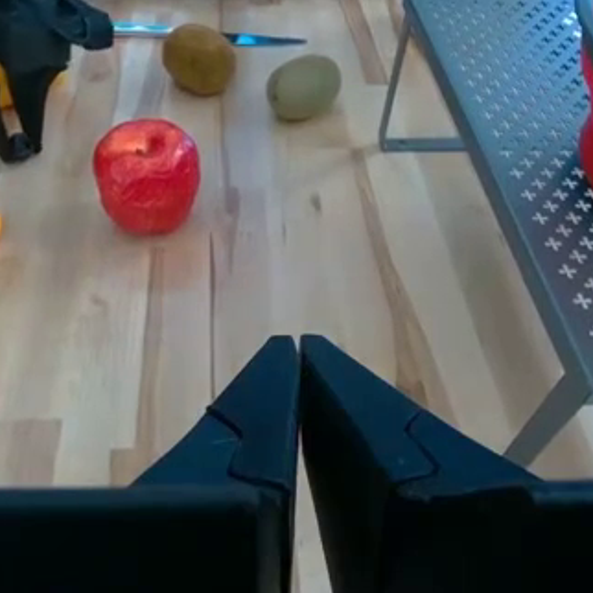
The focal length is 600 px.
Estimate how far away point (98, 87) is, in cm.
57.4
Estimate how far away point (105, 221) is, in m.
0.457
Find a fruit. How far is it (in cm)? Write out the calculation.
Pixel: (196, 48)
Edge pixels: (162, 59), (234, 59)
Apparent span = 234 - 162 = 72 px
Real span ≈ 6.7 cm
Distance = focal length · real span / apparent span = 600 · 6.7 / 72 = 55.8 cm
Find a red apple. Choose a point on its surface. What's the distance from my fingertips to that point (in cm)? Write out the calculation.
Where the fingertips would meet: pixel (311, 368), depth ≈ 10.9 cm
Red apple: pixel (148, 151), depth ≈ 40.8 cm
Ahead = object depth - fingertip depth = 40.8 - 10.9 = 29.9 cm
Right of the fingertips ≈ -8.1 cm
Down from the fingertips ≈ -9.6 cm
Straight-line distance = √(ahead² + right² + down²) = √(29.9² + (-8.1)² + (-9.6)²) = 32.4 cm
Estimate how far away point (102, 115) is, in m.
0.545
